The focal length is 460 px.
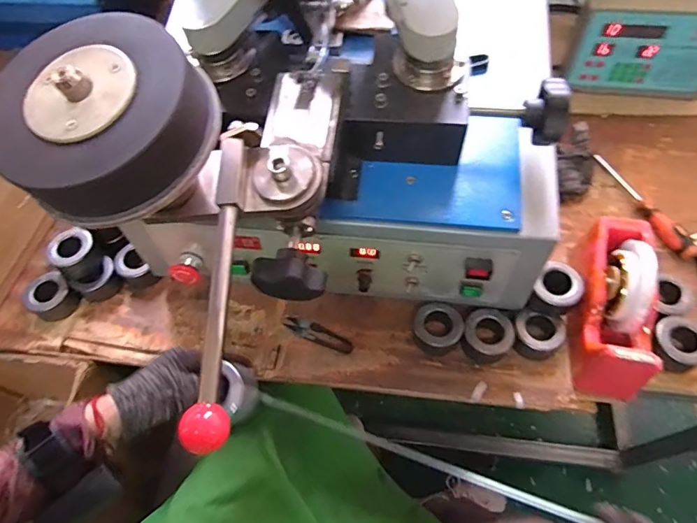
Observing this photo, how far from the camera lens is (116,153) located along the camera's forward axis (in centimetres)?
26.4

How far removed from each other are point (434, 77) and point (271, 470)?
0.518m

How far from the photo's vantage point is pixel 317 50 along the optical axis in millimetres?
431

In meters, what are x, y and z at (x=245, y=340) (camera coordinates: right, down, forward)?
(-0.139, 0.107, 0.621)

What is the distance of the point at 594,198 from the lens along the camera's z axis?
70.3cm

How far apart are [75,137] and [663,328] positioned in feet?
2.068

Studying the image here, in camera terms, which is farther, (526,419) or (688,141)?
(526,419)

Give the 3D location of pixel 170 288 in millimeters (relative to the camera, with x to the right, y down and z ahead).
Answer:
(-257, 39, 664)

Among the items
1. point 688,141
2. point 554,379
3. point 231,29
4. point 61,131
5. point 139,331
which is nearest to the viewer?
point 61,131

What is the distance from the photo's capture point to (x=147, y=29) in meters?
0.293

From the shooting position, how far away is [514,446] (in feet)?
3.519

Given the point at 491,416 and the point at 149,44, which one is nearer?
the point at 149,44

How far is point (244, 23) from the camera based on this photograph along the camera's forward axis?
45.9 cm

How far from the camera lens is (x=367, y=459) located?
29.47 inches

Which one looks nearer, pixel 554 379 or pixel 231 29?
pixel 231 29

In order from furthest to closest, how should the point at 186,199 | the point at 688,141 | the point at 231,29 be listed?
the point at 688,141 → the point at 231,29 → the point at 186,199

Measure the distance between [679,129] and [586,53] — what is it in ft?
0.646

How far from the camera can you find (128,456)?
78.1 cm

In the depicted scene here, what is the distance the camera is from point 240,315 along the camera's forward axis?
0.636 m

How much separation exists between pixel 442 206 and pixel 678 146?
20.34 inches

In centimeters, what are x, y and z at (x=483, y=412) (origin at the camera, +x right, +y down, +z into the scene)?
(34.0, 37.9, 115.4)

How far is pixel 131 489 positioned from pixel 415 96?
2.504ft

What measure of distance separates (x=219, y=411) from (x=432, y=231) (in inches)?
11.20
